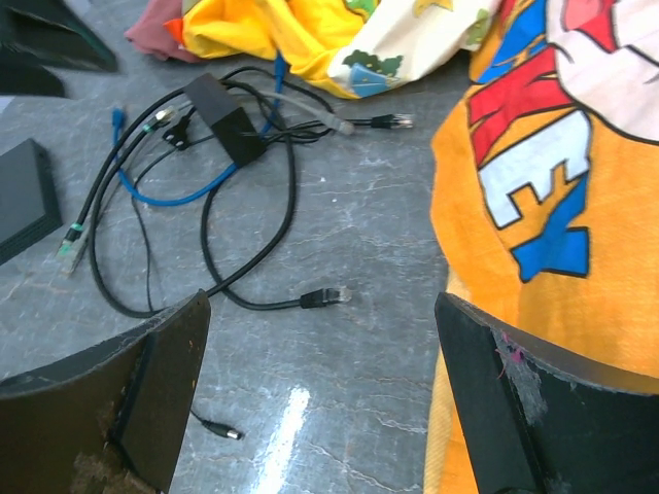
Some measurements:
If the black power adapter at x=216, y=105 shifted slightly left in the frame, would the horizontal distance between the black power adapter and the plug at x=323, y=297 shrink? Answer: no
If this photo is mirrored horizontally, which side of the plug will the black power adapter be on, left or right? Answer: right
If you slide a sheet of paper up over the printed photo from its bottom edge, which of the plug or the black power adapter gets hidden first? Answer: the plug
